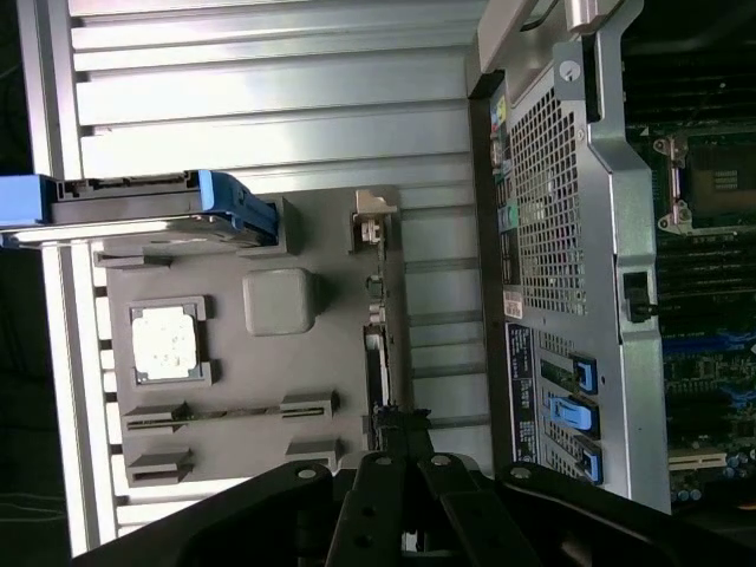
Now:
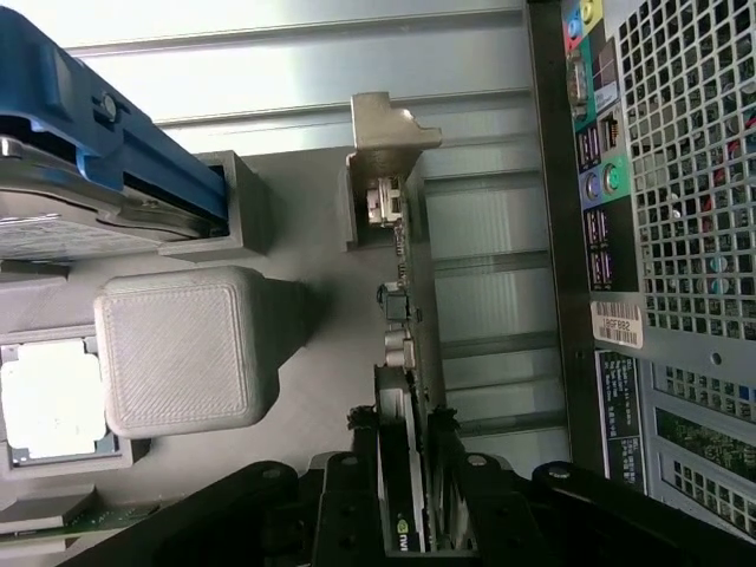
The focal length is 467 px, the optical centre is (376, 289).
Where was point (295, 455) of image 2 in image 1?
[312, 384]
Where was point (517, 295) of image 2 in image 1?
[459, 286]
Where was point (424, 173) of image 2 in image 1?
[401, 204]
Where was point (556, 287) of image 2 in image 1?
[482, 281]
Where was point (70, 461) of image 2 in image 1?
[172, 382]
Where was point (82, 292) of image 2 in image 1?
[179, 276]
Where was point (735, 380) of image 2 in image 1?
[549, 332]
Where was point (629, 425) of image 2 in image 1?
[526, 371]
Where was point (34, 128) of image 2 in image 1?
[226, 213]
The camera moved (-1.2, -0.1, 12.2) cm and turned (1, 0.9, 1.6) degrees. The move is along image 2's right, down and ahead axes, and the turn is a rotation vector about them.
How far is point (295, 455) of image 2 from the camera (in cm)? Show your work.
Match in image 1: (312, 384)
Lens distortion: small
With the camera's turn undone = (312, 384) rotated by (-1, -0.9, -1.6) degrees = (307, 395)
Disparity in y = 395 - 455 = -60 px
Pixels from centre = 395 - 289 = 106 px
Depth = (focal length × move down - pixels from centre × move ahead) / disparity = (467 × (-0.1) - 106 × 12.2) / (-60) = (-46.7 - 1293.2) / (-60) = -1339.9 / (-60) = 22.3 cm
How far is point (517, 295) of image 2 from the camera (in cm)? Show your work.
Match in image 1: (459, 286)
Lens distortion: small
With the camera's turn undone = (459, 286) rotated by (-1, -0.9, -1.6) degrees = (451, 292)
Disparity in x = 451 - 517 = -66 px
Pixels from centre = 451 - 376 = 75 px
Depth = (focal length × move right - pixels from centre × move ahead) / disparity = (467 × (-1.2) - 75 × 12.2) / (-66) = (-560.4 - 915) / (-66) = -1475.4 / (-66) = 22.4 cm
